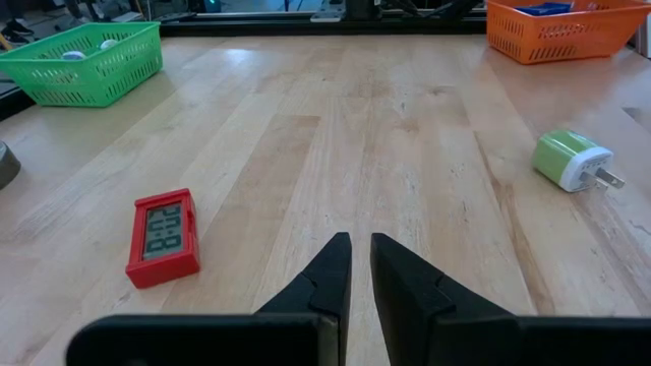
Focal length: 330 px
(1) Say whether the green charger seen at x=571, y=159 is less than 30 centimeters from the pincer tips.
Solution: yes
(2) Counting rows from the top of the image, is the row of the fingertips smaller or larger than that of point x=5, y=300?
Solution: smaller
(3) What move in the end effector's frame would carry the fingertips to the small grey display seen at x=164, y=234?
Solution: left 10.6 centimeters / down 3.6 centimeters / forward 7.4 centimeters
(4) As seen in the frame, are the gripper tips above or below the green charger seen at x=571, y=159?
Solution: below
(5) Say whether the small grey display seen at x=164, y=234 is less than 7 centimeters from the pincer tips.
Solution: no
